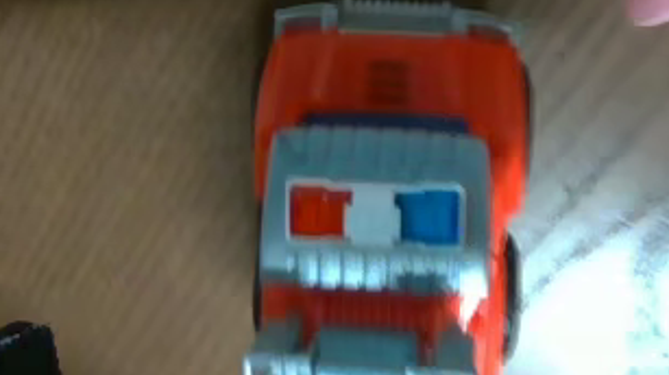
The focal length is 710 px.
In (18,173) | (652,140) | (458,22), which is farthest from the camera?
(18,173)

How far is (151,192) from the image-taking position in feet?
0.652

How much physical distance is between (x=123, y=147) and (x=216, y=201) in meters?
0.029

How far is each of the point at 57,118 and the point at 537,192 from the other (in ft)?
0.428

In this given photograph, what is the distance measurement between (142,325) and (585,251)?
12.6cm

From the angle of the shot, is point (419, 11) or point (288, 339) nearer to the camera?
point (288, 339)

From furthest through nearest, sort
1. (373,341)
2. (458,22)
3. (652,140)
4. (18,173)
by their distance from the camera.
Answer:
1. (18,173)
2. (652,140)
3. (458,22)
4. (373,341)

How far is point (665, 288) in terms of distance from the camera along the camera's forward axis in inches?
7.34

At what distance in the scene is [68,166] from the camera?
0.200 meters

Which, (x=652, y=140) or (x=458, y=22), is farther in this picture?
(x=652, y=140)

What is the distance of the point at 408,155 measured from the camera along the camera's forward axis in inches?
4.64

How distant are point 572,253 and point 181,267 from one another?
0.352 ft

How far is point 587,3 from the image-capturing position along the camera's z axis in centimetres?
16.9

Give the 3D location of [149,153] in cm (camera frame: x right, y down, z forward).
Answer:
(-5.0, -0.9, 19.6)

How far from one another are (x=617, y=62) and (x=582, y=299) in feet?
0.213

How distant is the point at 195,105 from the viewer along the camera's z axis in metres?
0.190

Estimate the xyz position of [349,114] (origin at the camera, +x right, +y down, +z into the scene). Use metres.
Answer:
(0.003, -0.014, 0.130)

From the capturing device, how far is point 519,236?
0.618 ft

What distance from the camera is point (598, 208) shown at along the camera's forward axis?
7.20 inches

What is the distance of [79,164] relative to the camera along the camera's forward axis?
0.654 ft

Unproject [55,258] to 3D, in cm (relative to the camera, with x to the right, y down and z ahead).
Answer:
(-7.9, 2.0, 20.8)

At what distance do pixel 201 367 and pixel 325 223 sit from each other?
11.1cm
